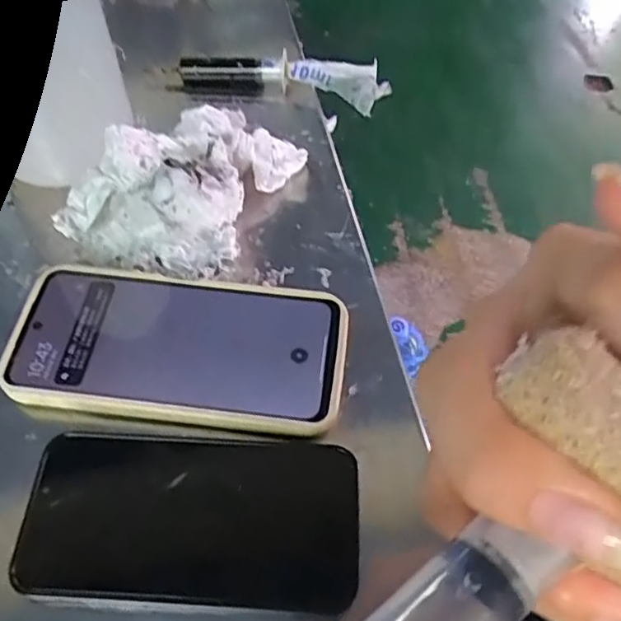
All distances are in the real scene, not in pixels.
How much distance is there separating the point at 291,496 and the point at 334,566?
0.04m

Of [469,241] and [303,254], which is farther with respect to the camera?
[469,241]

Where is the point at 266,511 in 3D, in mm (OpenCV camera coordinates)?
(-20, 91, 288)

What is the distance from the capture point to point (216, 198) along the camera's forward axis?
1.148ft

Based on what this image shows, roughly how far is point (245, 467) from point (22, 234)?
0.21 metres

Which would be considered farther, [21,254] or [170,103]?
[170,103]

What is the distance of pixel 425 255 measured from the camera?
130.6cm

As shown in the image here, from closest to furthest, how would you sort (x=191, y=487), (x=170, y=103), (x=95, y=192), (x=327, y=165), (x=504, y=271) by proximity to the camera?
(x=191, y=487) < (x=95, y=192) < (x=327, y=165) < (x=170, y=103) < (x=504, y=271)

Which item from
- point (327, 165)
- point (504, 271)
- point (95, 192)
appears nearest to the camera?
point (95, 192)

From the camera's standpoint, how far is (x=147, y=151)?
1.204ft

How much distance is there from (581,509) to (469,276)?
1231 millimetres

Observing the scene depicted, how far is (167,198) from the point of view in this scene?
1.131ft

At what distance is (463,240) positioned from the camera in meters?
1.35

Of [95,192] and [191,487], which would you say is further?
[95,192]

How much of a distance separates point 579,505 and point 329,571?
7.76 inches

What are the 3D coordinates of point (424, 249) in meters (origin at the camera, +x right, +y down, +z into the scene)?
(0.234, -0.124, 1.314)

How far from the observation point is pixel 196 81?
46.6cm

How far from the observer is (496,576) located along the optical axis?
0.344 feet

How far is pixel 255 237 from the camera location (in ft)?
1.27

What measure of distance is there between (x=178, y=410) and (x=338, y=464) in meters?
0.08

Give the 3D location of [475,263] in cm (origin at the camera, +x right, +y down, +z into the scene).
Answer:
(34.0, -9.8, 131.9)

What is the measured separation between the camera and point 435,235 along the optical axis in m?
1.34

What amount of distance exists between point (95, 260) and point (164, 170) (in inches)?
2.97
